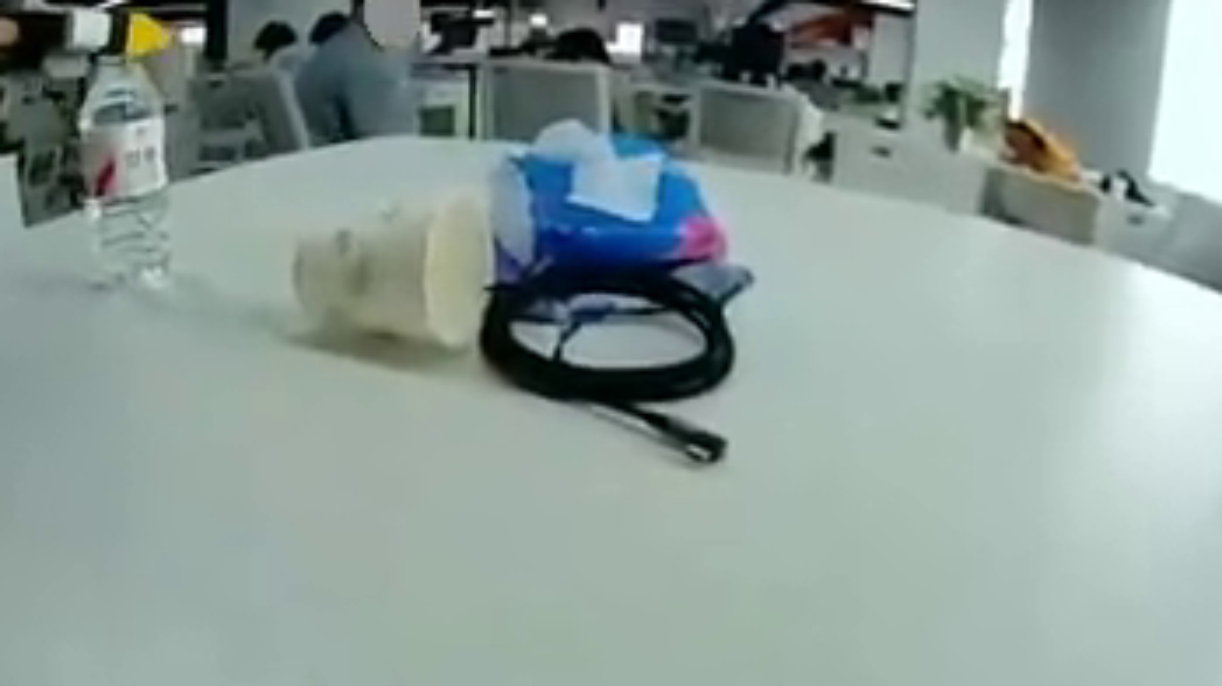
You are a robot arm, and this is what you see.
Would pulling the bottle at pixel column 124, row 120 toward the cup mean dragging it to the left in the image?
no

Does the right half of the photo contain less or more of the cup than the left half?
less

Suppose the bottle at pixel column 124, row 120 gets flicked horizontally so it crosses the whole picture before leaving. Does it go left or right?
right

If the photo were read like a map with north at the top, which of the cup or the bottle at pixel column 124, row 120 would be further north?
the bottle

